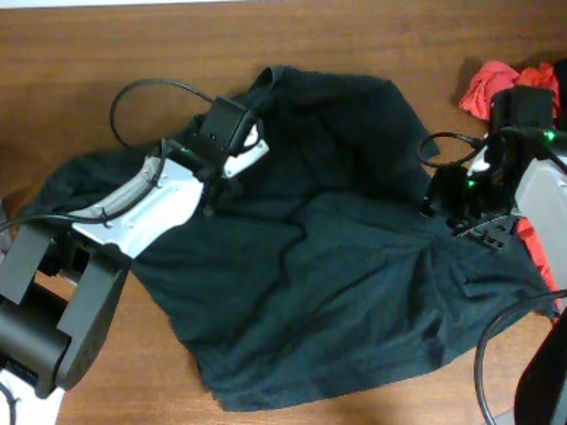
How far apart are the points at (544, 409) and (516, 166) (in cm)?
24.5
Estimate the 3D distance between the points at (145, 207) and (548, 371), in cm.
34.3
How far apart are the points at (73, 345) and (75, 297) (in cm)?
3.7
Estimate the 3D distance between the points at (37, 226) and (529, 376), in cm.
39.4
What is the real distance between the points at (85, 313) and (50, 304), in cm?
4.3
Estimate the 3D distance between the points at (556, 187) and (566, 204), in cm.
2.4
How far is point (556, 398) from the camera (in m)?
0.458
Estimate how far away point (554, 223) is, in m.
0.554
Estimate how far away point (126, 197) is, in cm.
59.9
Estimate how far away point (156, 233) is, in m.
0.634
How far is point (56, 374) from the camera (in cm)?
52.8
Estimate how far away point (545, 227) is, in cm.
56.9
